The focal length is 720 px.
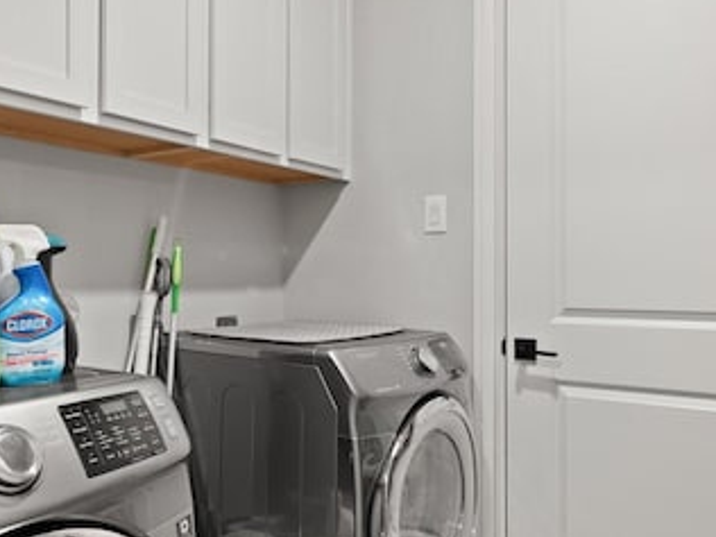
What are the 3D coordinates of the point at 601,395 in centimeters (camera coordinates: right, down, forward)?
(69, 37, 220)

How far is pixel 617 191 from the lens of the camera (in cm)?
219

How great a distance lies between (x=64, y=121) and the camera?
1548 mm

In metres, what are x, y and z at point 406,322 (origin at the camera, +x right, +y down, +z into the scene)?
(0.15, 0.19, 2.50)

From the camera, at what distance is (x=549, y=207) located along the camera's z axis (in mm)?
2282

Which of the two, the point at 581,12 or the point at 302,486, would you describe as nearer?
the point at 302,486

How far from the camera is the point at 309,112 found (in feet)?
7.75

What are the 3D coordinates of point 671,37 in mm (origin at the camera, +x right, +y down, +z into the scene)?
(846, -634, 2114)

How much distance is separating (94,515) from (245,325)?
1508 mm

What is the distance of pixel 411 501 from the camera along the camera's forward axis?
75.3 inches

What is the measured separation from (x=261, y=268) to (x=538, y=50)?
117 centimetres

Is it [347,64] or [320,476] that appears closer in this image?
[320,476]

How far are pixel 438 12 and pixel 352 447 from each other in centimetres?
151

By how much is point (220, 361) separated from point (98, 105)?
2.37 feet

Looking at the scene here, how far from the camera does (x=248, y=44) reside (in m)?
2.07

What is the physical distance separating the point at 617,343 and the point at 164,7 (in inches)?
61.0

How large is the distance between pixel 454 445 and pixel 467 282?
0.56 m

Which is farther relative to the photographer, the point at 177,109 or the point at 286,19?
the point at 286,19

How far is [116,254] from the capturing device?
2021 mm

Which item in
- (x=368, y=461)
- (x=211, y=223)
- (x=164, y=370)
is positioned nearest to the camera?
(x=368, y=461)

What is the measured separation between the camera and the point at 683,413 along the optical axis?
2.10m

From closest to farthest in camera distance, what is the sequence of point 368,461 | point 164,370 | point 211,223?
point 368,461
point 164,370
point 211,223

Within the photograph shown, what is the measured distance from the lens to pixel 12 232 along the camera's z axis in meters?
1.31
